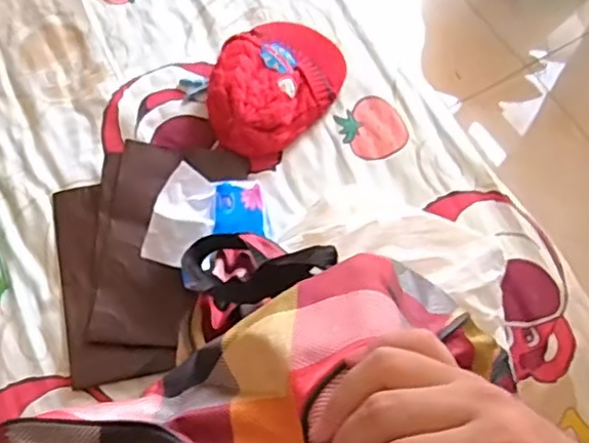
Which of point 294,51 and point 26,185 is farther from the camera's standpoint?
point 294,51

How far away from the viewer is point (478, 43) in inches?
62.71

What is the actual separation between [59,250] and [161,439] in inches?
22.95

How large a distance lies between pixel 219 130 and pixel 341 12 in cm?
28.6

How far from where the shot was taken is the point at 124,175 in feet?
2.852

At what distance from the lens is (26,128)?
0.920m

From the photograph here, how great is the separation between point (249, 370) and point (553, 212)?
1.419m

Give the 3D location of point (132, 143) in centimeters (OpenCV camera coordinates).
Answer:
(-22.5, -10.8, 89.4)

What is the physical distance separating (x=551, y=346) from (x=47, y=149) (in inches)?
28.12

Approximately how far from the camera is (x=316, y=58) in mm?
980

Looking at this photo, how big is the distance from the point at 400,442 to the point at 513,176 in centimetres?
152.5

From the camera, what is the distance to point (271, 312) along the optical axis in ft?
1.258

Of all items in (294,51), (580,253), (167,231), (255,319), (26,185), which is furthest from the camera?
(580,253)

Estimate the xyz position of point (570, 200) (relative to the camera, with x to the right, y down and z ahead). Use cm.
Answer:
(63.3, -4.8, 162.0)

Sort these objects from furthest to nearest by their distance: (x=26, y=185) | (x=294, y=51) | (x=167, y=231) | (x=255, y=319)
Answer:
(x=294, y=51) > (x=26, y=185) > (x=167, y=231) > (x=255, y=319)

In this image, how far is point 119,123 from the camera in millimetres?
929

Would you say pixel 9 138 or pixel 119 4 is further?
pixel 119 4

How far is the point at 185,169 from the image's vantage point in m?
0.803

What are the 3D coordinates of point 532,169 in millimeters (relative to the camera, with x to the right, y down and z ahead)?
(562, -124, 1661)

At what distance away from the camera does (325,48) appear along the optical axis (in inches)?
39.10

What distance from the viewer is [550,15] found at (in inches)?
80.01

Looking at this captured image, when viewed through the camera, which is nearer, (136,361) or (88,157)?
(136,361)

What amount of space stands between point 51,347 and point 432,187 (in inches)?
21.59
